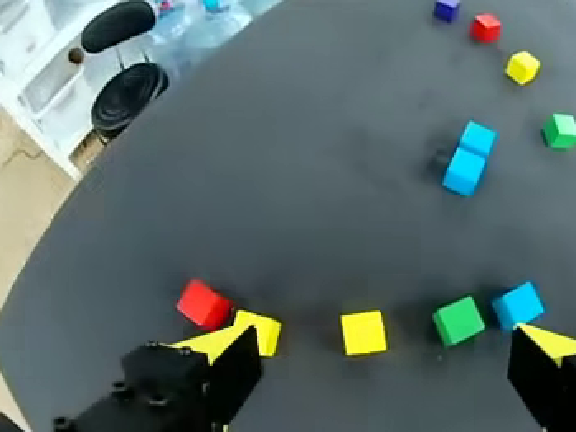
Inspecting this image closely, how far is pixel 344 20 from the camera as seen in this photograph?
0.449 meters

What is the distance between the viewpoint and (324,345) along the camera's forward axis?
27.4cm

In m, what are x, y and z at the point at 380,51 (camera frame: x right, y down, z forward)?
(0.111, -0.216, 0.407)

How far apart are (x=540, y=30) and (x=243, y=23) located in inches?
39.69

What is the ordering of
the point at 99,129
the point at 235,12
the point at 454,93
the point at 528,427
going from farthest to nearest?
the point at 235,12
the point at 99,129
the point at 454,93
the point at 528,427

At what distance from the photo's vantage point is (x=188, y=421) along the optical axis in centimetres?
6.6

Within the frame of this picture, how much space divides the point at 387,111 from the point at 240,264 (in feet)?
0.740

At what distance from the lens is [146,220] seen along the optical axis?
358 millimetres

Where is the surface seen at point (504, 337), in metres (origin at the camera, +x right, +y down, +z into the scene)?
(0.177, 0.108, 0.242)

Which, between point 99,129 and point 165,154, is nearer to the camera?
point 165,154

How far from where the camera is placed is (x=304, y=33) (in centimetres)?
44.6

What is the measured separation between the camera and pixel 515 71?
13.51 inches

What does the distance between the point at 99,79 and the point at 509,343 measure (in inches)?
62.18

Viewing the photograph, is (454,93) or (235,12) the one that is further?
(235,12)

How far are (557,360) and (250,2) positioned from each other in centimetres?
146.0

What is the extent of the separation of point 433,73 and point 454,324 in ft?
1.000

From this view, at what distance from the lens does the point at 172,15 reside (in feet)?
3.832

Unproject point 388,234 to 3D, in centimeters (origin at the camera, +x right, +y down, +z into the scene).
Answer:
(9.0, 1.7, 30.3)

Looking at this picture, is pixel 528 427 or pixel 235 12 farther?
pixel 235 12

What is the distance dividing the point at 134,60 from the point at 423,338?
1.394 metres

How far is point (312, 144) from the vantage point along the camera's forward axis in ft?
1.176

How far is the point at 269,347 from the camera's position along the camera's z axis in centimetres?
26.6

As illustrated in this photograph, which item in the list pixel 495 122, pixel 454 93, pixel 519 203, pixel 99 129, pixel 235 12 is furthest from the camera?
pixel 235 12
